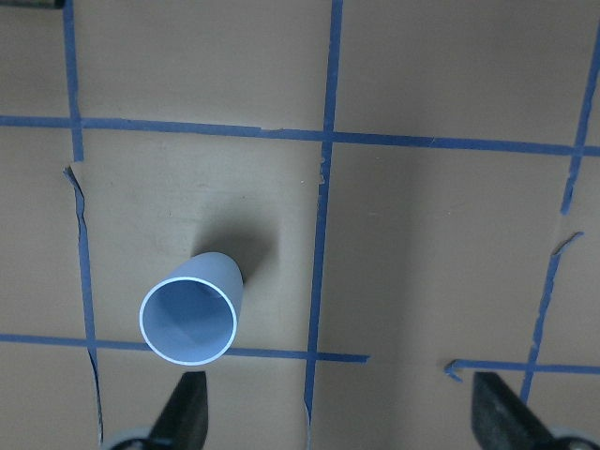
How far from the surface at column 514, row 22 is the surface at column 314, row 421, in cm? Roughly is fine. Around 45 cm.
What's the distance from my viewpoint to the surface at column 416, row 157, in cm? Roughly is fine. The surface at column 416, row 157 sits about 42 cm away.
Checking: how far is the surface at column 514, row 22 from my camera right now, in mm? Somewhere near 387 mm.
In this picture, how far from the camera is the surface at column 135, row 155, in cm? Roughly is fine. Maybe 42 cm.
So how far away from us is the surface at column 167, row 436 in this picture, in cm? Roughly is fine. Approximately 11 cm.
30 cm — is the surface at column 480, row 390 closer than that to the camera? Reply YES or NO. YES
